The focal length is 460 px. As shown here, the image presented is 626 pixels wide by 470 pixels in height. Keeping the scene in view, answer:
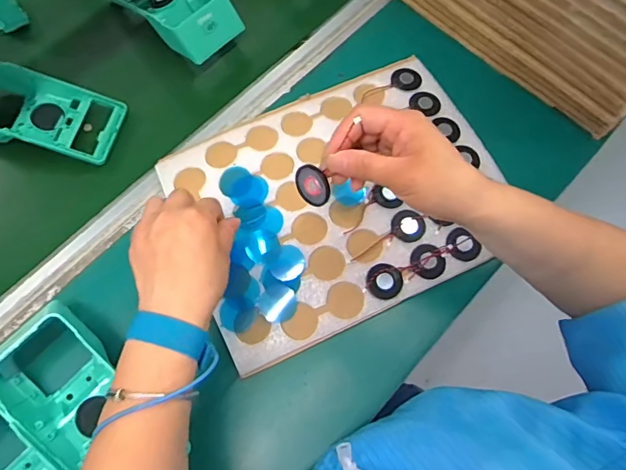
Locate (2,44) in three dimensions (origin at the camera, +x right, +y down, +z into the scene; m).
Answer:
(-0.393, -0.241, 0.578)

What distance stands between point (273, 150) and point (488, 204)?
24.3 centimetres

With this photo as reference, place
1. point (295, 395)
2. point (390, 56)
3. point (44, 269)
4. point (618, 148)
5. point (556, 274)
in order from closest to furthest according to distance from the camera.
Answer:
1. point (556, 274)
2. point (295, 395)
3. point (44, 269)
4. point (390, 56)
5. point (618, 148)

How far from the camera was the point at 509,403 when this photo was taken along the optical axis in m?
0.32

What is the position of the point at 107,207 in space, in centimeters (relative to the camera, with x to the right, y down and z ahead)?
(-22.0, -3.0, 48.9)

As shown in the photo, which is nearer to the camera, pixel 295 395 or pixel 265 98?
pixel 295 395

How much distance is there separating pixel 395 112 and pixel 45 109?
0.41m

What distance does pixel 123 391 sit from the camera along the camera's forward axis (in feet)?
0.99

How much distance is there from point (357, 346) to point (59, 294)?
0.30 metres

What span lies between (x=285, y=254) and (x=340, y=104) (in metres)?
0.18

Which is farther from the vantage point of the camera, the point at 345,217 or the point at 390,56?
the point at 390,56

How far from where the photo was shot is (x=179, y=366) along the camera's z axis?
30.7 cm

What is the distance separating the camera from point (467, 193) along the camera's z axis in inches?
12.49

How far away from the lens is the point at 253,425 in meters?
0.41

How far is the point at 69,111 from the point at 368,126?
371mm

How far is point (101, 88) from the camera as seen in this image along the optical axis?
1.744ft

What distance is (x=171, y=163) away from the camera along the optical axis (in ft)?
1.61

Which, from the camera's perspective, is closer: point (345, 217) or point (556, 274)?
point (556, 274)

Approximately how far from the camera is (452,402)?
0.34 m

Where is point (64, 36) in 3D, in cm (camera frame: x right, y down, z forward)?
(-31.8, -25.4, 58.5)

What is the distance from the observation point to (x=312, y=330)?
0.43 meters

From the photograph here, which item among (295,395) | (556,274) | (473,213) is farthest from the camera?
(295,395)

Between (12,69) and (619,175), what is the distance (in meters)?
2.13
